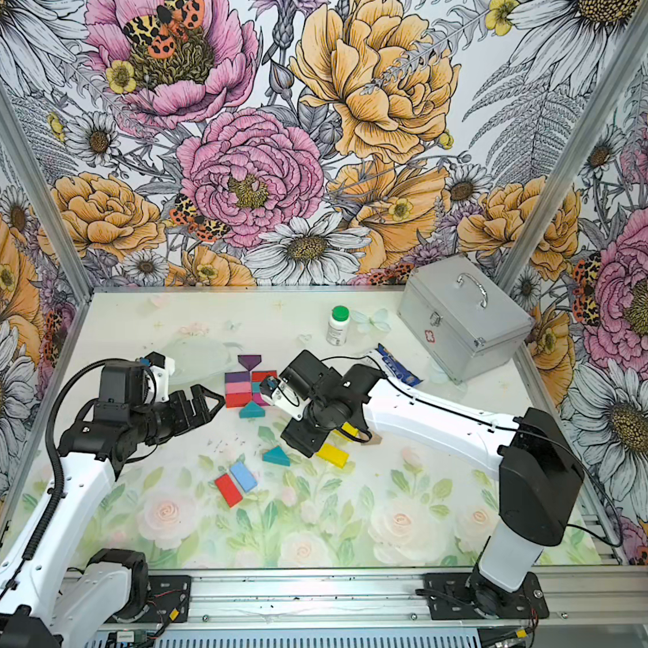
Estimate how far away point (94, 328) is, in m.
1.162
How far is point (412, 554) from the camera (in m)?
0.805
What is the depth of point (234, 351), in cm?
111.2
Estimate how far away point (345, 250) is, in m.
1.184
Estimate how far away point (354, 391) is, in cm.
59.9
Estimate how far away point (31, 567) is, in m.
0.430
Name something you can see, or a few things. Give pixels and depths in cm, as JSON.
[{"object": "purple triangular block", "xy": [249, 361], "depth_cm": 107.1}, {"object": "teal triangular block", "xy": [276, 455], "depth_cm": 91.1}, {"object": "teal triangle lower cluster", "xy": [251, 410], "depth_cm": 97.5}, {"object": "white bottle green cap", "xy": [336, 332], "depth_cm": 107.7}, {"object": "silver metal case", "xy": [444, 305], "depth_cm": 99.3}]
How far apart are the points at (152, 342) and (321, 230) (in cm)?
52.1
